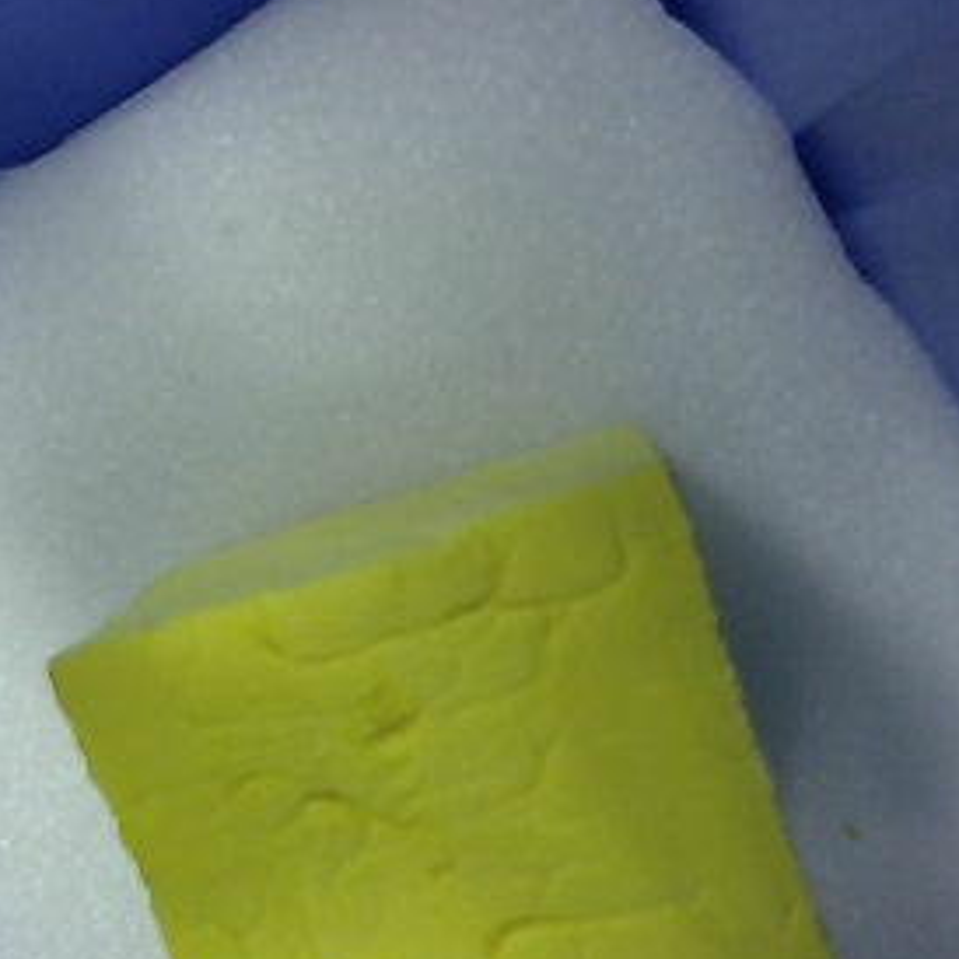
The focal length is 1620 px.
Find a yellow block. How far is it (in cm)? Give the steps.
Position in the image: (456, 831)
Endpoints: (167, 934), (753, 735)
Size in pixels = sqrt((753 - 167)^2 + (934 - 735)^2) = 619 px
Real size: about 5.9 cm
Distance from the camera = focal length * real size / size in pixels = 1620 * 5.9 / 619 = 15.4 cm
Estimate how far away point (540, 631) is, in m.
0.147
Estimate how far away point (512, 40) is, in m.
0.196
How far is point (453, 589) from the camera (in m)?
0.148
